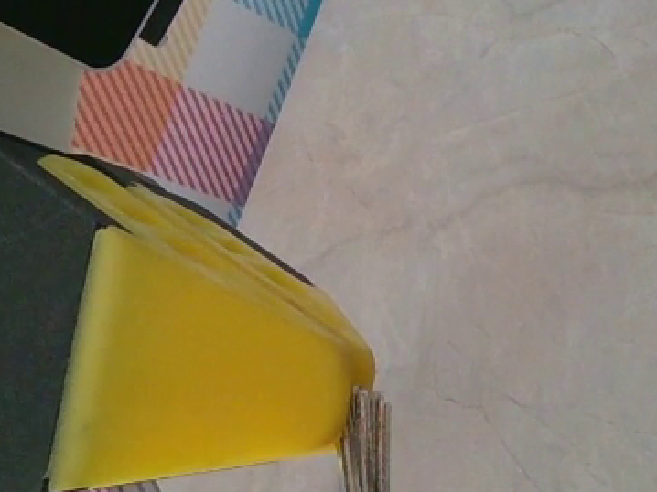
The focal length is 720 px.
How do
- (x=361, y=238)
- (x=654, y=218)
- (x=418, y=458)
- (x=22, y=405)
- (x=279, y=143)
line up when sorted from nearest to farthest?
(x=22, y=405) → (x=654, y=218) → (x=418, y=458) → (x=361, y=238) → (x=279, y=143)

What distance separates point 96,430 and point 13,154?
0.044m

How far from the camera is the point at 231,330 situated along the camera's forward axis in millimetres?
96

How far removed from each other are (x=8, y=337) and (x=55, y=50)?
2.61 inches

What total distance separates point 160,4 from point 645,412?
0.757 feet

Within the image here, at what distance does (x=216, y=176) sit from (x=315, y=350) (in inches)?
24.58

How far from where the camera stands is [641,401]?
0.277m

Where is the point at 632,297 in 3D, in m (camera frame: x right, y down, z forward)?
(0.129, 0.022, 0.296)

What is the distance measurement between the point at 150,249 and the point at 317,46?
56.2 centimetres

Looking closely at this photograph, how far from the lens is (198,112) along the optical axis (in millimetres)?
687

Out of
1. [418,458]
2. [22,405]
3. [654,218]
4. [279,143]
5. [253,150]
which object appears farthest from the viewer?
[253,150]

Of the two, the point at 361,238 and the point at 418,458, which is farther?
the point at 361,238

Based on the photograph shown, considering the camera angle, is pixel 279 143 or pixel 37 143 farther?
pixel 279 143

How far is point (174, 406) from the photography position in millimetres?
94

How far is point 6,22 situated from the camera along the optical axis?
13.4cm

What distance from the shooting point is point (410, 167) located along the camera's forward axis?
18.17 inches

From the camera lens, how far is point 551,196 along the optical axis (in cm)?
35.2

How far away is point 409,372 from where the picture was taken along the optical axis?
40.2 centimetres

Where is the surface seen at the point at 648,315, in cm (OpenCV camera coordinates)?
(13.2, 2.8, 28.7)

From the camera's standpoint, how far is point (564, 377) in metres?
0.313

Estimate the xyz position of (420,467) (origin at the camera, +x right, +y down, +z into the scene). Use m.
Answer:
(0.049, 0.117, 0.372)

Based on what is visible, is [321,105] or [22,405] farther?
[321,105]
